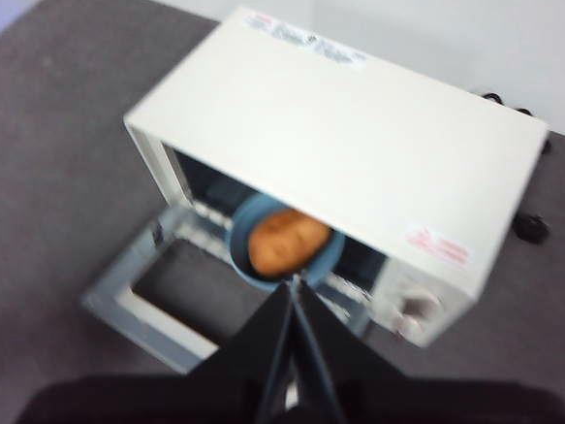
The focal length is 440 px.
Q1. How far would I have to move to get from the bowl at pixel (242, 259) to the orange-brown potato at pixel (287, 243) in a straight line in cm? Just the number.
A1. 5.0

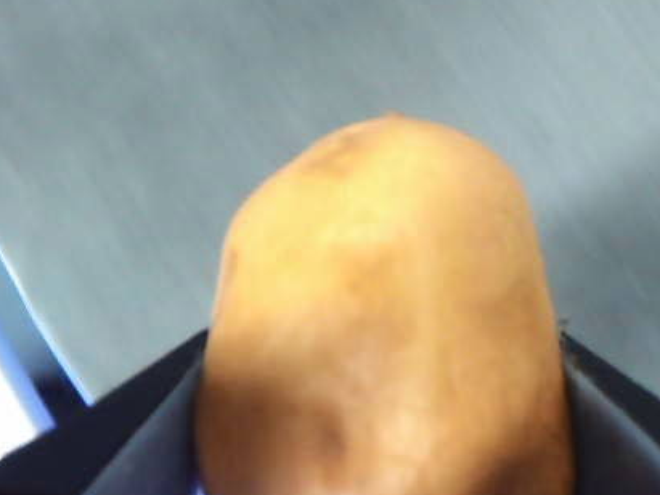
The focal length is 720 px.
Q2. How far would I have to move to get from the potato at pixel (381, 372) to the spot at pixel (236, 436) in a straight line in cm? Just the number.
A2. 2.3

